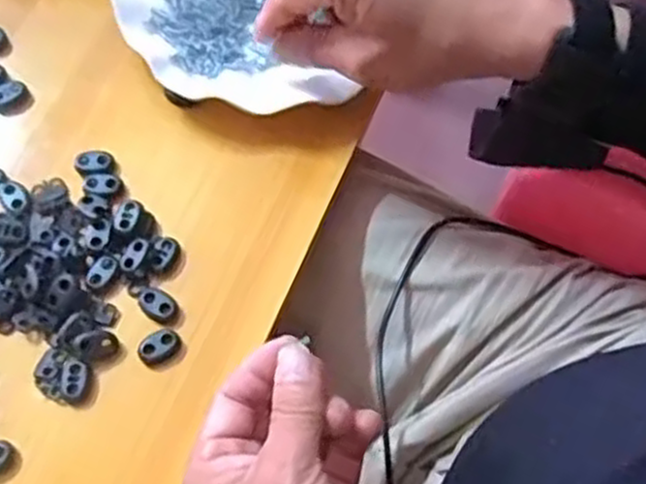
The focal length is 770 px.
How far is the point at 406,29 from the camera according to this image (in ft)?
1.225

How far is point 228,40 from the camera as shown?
0.470 metres

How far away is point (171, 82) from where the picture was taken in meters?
0.444

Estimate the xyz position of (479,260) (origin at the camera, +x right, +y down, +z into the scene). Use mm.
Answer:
(96, 12, 463)

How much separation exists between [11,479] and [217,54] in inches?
10.22

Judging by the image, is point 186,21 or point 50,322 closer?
point 50,322

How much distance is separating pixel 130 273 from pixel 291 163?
115mm

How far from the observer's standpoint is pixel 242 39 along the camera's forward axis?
47.6 centimetres

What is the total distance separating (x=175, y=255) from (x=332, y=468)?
146 millimetres

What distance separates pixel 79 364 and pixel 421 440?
0.617 feet

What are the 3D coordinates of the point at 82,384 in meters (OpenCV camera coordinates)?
(-0.119, 0.072, 0.379)

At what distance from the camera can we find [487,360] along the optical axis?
438 millimetres

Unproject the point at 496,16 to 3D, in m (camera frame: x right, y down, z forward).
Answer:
(0.085, -0.109, 0.380)

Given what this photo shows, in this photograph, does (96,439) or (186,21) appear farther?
(186,21)

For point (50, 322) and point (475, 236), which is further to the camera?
point (475, 236)

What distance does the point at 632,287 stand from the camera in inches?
18.43

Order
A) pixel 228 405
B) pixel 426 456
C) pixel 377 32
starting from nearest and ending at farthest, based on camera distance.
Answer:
pixel 228 405, pixel 377 32, pixel 426 456

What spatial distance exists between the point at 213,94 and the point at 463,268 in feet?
0.577

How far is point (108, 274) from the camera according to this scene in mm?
406

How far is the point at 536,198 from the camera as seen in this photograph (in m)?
0.471

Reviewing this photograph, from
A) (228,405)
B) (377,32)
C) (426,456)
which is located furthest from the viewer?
(426,456)

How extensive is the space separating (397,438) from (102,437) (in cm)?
15.9

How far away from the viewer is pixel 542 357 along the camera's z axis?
0.440 meters
